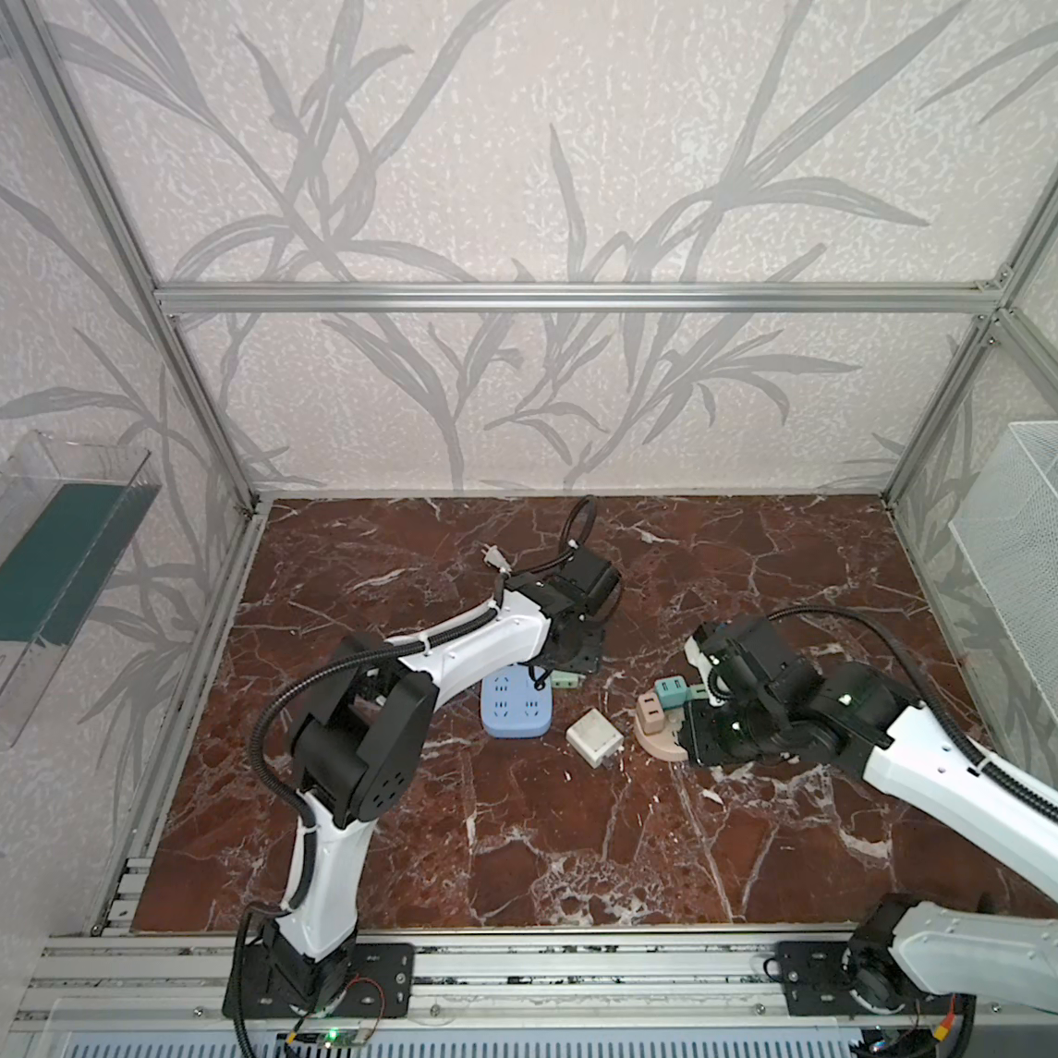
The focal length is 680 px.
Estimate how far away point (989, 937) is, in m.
0.558
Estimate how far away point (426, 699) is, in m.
0.519
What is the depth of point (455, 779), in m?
0.904
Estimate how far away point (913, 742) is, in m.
0.503
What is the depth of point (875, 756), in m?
0.511
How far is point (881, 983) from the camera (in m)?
0.648
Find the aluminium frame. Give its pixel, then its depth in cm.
(395, 983), 74.5 cm
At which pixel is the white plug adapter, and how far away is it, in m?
(593, 735), 0.915 m
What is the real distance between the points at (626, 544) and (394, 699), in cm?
71.5
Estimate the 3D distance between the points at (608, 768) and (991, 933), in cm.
44.7
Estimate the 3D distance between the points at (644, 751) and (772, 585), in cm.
37.7
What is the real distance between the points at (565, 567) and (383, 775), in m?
0.338
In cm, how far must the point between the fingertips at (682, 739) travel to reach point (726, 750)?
10.7
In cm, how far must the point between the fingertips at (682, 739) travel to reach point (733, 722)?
13.5
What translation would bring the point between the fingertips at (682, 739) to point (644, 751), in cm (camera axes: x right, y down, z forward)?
-2.2, 5.5, 14.5
